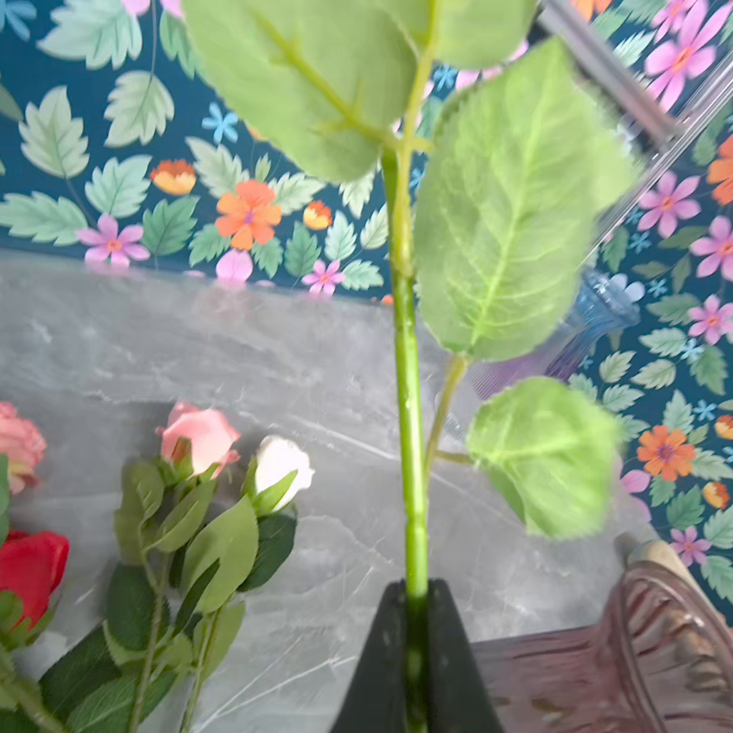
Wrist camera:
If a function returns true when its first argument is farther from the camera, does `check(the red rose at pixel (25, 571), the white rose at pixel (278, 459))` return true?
No.
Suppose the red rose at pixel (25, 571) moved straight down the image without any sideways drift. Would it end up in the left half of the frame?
Yes.
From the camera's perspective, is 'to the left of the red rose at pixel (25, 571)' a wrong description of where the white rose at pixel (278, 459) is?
Yes.
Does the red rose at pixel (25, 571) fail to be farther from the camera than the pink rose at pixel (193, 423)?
Yes.
